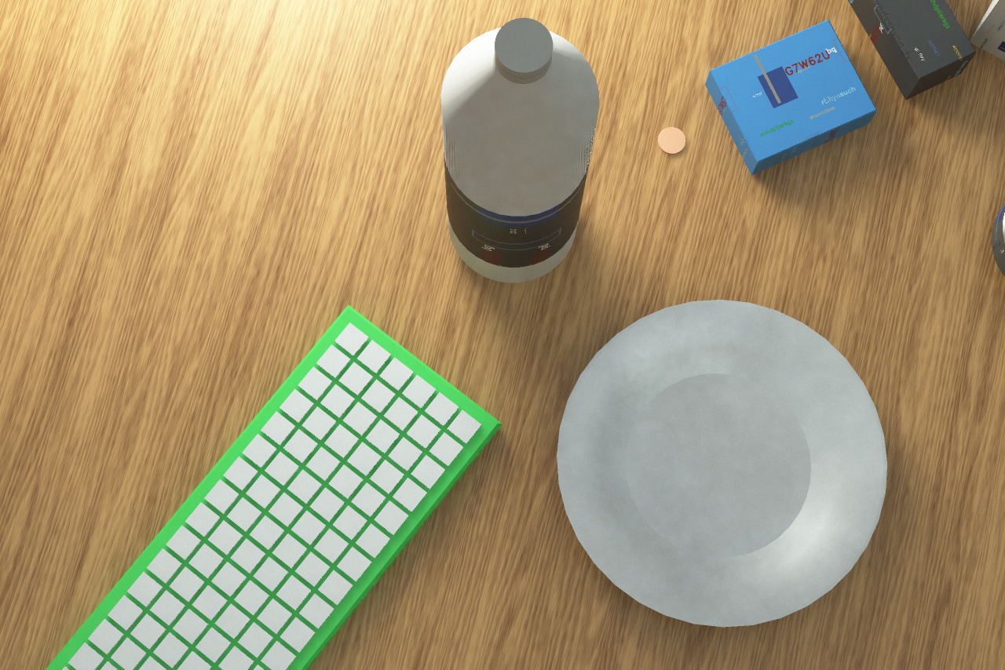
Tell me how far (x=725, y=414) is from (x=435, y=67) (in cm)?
31.4

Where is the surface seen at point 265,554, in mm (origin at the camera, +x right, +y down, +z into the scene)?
(-152, 141, 1138)

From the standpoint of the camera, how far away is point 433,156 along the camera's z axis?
3.987 ft

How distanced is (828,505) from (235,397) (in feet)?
1.303

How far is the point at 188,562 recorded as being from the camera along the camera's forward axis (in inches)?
44.74

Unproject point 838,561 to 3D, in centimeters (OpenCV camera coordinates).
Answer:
(21.6, 14.6, 113.6)

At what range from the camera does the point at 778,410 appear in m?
1.174

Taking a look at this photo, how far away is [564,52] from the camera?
954 mm

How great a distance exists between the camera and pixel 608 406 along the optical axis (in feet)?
3.823

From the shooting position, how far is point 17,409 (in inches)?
46.12

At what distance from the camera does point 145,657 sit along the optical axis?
44.19 inches

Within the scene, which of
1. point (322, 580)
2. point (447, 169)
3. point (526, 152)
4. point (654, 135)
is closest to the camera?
point (526, 152)

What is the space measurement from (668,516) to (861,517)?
12.4 cm

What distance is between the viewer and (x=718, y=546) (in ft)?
3.784

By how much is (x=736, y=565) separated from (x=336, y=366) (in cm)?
29.2

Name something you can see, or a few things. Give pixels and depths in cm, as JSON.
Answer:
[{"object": "coin", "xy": [671, 140], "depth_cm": 121.8}, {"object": "box", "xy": [790, 96], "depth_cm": 119.9}]

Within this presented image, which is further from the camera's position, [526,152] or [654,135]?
[654,135]

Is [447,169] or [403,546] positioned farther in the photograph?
[403,546]
